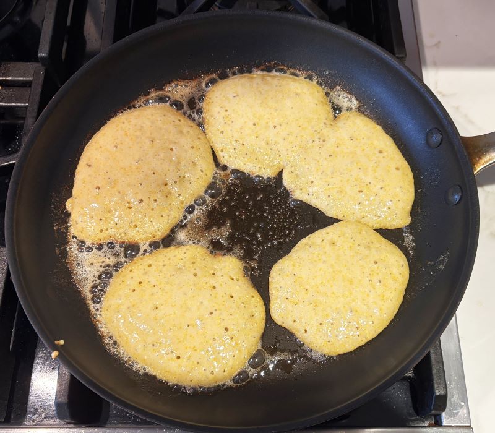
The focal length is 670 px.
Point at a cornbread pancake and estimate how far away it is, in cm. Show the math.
Pixel: (185, 315)
Endpoints: (106, 293), (260, 336)
Apparent span = sqrt((260 - 106)**2 + (336 - 293)**2) = 160 px
Actual span ~ 10.0 cm
Depth = focal length * actual span / apparent span = 670 * 10.0 / 160 = 41.9 cm
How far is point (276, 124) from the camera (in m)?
0.45
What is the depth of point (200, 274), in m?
0.42
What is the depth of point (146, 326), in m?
0.41
